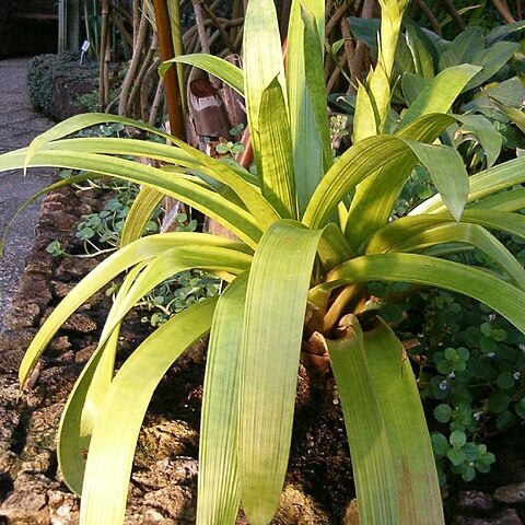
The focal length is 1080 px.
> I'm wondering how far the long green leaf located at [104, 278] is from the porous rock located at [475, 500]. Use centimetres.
approximately 69.4 cm
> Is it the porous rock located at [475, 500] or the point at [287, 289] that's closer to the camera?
the point at [287, 289]
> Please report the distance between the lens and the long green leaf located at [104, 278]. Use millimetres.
approximately 1712 mm
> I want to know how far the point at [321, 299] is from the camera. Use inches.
approximately 69.5 in
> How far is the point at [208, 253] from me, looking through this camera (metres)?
approximately 1.723 m
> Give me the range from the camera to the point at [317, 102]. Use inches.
approximately 67.3 in
